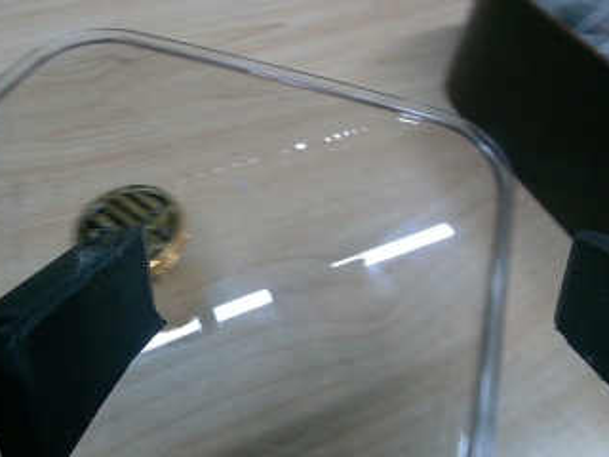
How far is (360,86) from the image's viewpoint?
8.64 inches

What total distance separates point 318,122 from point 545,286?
123 millimetres

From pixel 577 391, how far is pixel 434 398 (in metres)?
0.050

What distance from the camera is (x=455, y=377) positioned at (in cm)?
13.8

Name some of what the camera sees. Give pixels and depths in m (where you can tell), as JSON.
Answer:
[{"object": "pale wooden table", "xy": [242, 27], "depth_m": 0.246}, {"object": "shiny ribbed brass-coloured metal knob", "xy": [136, 218]}]

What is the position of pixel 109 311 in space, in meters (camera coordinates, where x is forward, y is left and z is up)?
(0.071, 0.033, -0.014)

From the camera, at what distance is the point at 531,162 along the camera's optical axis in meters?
0.177

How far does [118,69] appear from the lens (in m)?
0.221

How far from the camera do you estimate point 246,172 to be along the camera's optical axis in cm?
18.5

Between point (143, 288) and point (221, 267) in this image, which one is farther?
point (221, 267)

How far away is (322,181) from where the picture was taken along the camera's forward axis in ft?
0.601

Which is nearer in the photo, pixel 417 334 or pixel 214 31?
pixel 417 334

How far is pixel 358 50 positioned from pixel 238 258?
0.485 feet

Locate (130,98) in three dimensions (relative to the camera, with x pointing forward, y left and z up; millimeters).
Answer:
(209, 87, 66)

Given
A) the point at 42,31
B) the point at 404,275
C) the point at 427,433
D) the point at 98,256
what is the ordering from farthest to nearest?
the point at 42,31
the point at 404,275
the point at 427,433
the point at 98,256

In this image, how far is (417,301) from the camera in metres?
0.153

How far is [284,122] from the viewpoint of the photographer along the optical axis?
0.203 metres

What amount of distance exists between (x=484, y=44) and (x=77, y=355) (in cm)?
19.2
